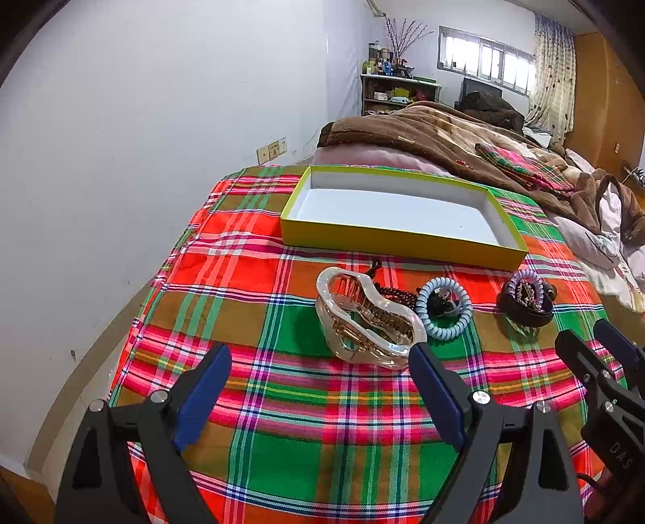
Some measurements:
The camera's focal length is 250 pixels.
How far off is the spot at (107,293) from whoever took this picture in m? Digits only.
0.644
Please tell me whether the spot at (302,430) or the spot at (269,204) is farther from the camera.
spot at (269,204)
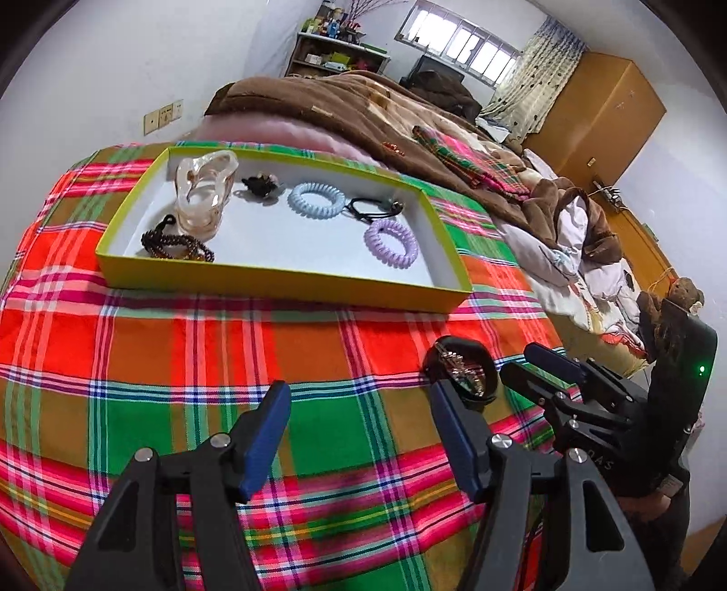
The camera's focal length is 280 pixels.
How far off is the spot at (261,428) from whoever took this picture in m? Digits only.
0.082
Please tell me whether the spot at (325,381) or the spot at (271,96) is farther from the camera.
spot at (271,96)
